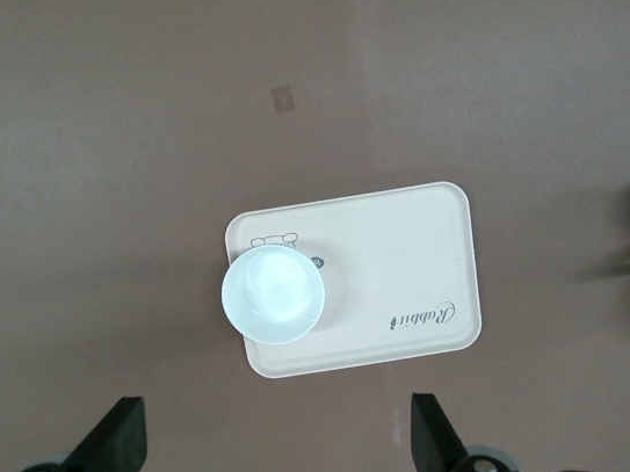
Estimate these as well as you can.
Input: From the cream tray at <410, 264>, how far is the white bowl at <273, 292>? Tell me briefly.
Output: Somewhere around 17.7 cm.
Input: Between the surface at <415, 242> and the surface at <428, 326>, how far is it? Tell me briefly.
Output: Looks like 11.2 cm.
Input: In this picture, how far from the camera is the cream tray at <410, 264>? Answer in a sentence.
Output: It's about 57.4 cm away.
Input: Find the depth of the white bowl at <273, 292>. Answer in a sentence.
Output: I'd estimate 56.1 cm.
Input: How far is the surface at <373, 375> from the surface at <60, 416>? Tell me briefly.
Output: Around 42.1 cm.
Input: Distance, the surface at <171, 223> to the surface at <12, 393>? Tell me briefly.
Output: About 31.8 cm, straight-line.
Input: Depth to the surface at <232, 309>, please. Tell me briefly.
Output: About 53.0 cm from the camera.
